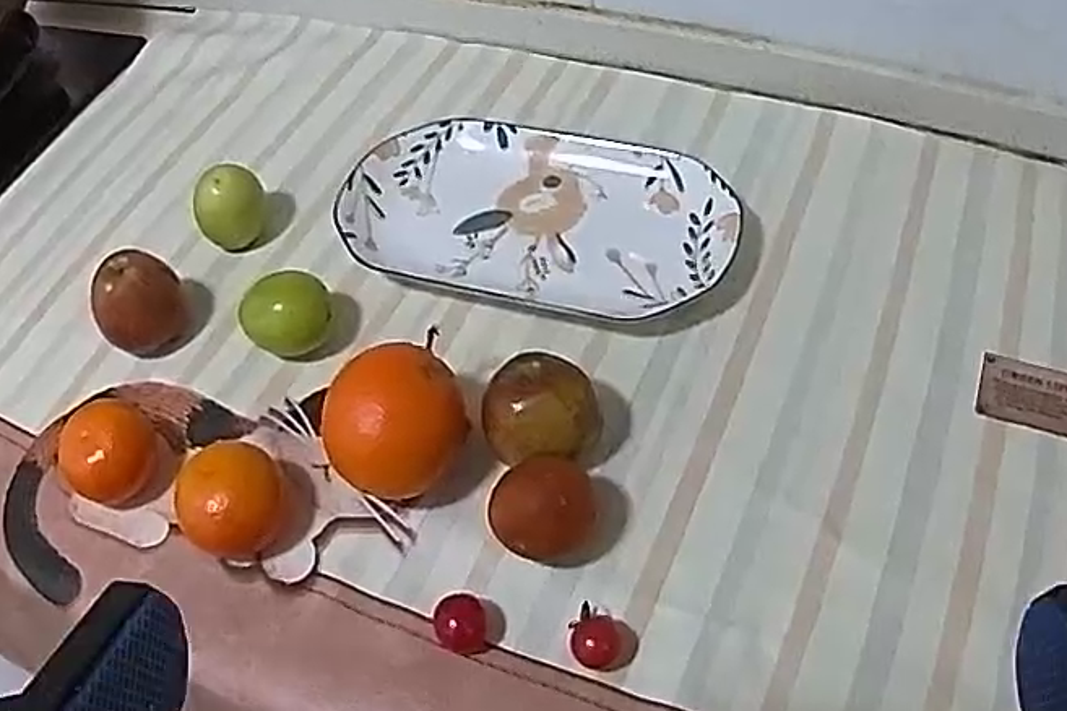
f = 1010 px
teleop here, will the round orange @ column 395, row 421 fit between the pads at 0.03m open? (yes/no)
no

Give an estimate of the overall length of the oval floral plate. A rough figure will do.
0.28m

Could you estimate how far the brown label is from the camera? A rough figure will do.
0.58m

